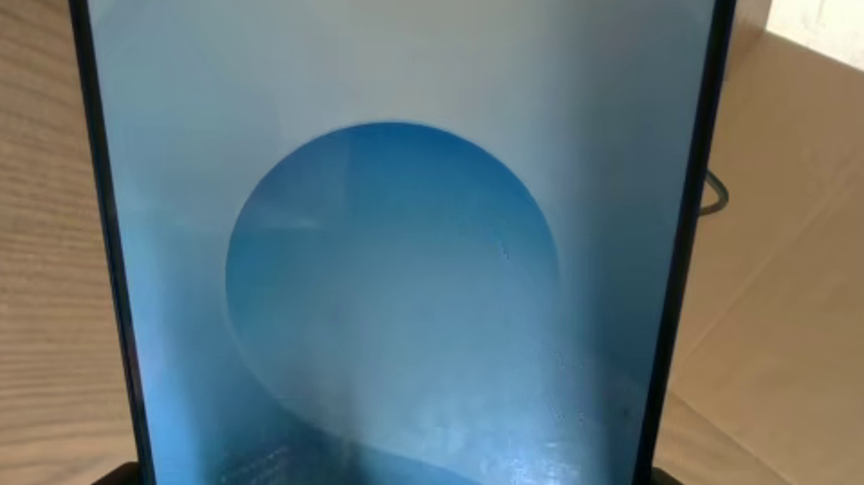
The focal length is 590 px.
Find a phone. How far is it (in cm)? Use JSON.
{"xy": [403, 139], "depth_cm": 7.0}
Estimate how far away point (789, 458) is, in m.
0.64
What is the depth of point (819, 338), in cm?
63.4
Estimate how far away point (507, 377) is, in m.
0.08
